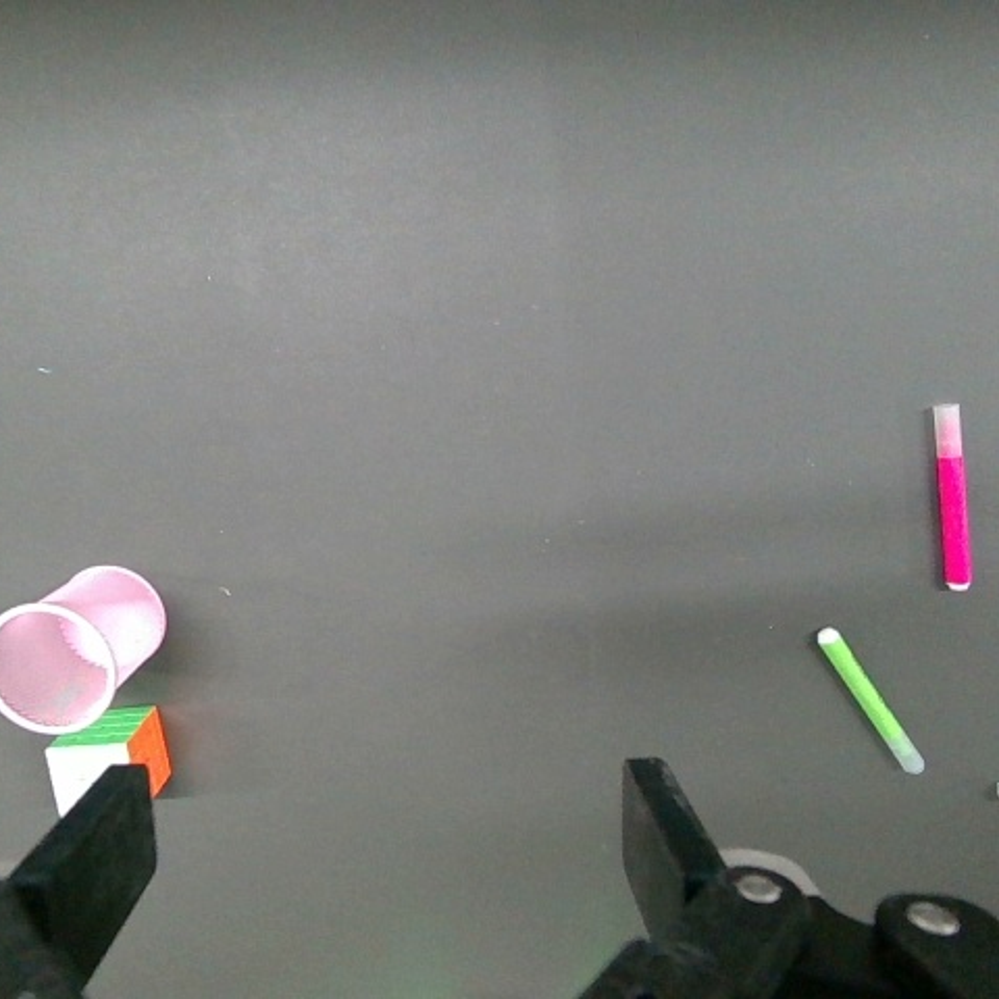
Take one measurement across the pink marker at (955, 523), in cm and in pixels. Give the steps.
Actual span ≈ 13.1 cm
Endpoints: (946, 404), (960, 589)
Apparent span = √((960 - 946)² + (589 - 404)²) = 186 px
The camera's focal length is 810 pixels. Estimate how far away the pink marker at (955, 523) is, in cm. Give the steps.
Depth = focal length × actual span / apparent span = 810 × 13.1 / 186 = 57.0 cm
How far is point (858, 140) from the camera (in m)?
0.51
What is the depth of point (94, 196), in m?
0.54
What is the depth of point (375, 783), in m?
0.63
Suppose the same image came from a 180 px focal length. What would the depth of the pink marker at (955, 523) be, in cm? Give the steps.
Depth = focal length × actual span / apparent span = 180 × 13.1 / 186 = 12.7 cm
